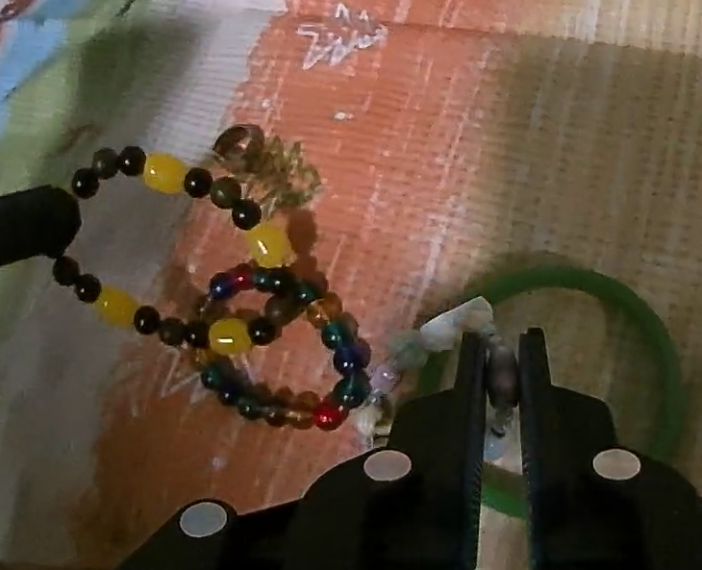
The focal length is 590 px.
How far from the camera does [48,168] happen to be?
288mm

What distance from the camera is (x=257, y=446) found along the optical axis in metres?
0.188

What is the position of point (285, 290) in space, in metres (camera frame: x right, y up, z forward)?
(-0.022, -0.002, 0.199)

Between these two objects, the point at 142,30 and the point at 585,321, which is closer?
the point at 585,321

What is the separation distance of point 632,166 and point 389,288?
0.085 m

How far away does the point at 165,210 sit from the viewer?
0.241 m

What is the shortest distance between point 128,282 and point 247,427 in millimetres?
86

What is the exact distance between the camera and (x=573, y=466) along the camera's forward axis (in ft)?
0.261

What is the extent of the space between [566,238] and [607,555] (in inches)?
4.63

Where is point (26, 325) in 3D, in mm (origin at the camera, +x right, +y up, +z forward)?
(-158, -23, 254)

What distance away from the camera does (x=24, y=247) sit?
6.24 inches

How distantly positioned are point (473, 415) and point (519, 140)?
0.382 ft

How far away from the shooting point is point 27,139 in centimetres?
31.0

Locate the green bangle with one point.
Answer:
[639,311]

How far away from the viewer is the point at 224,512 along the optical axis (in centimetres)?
7.8

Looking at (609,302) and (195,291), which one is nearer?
(609,302)

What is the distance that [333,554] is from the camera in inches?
2.71

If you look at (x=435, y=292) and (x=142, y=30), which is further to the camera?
(x=142, y=30)
